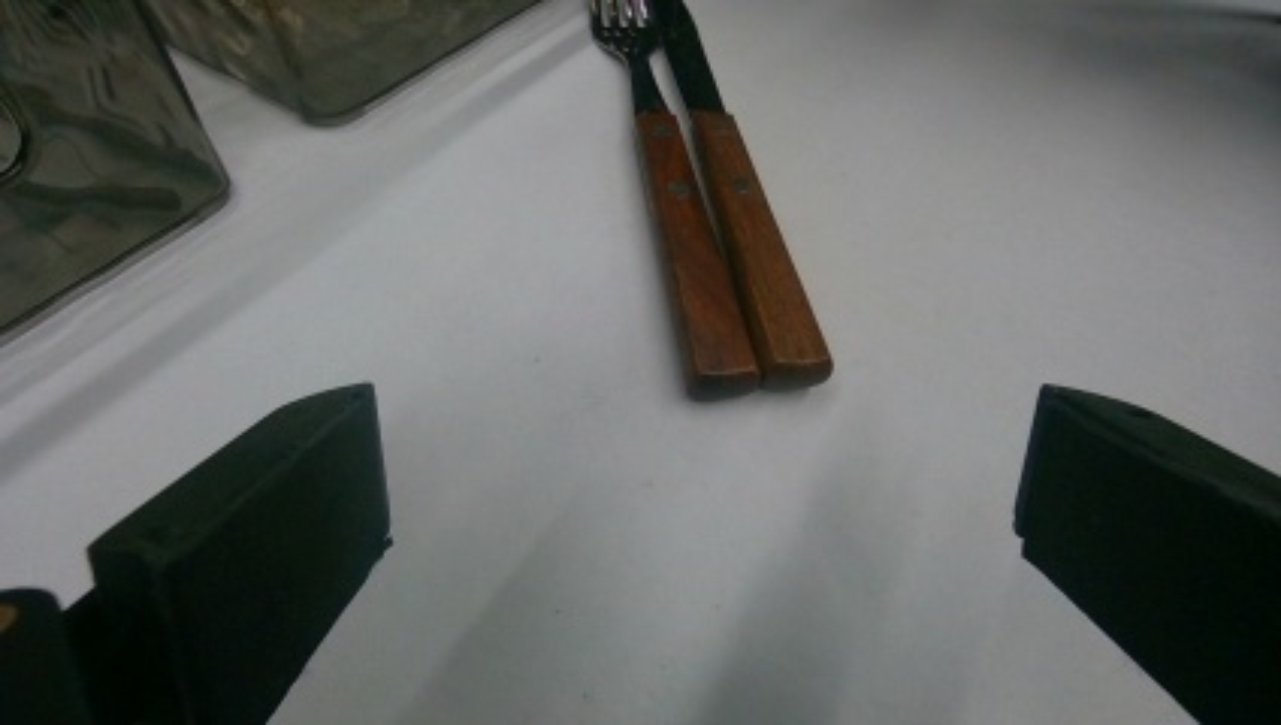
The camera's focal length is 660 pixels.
[request] Could you tell me the width of the handle located at [793, 354]? Answer in inches.
[reply] 0.6 inches.
[request] Depth to the handle located at [793, 354], please. Answer in inches.
[reply] 5.7 inches.
